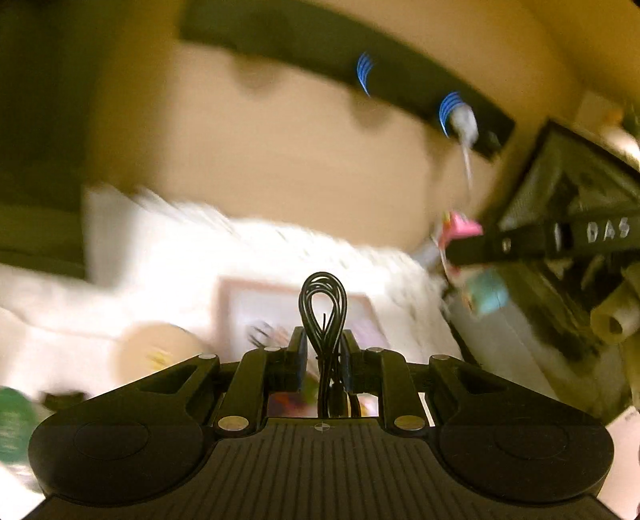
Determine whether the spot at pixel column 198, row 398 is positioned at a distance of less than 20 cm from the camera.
yes
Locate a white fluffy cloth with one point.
column 160, row 256
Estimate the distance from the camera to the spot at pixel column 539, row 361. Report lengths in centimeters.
The distance from the camera to the spot at pixel column 539, row 361 comes out to 33.8 cm.
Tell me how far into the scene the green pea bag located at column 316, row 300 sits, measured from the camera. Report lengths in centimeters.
The camera can't see the green pea bag from here.
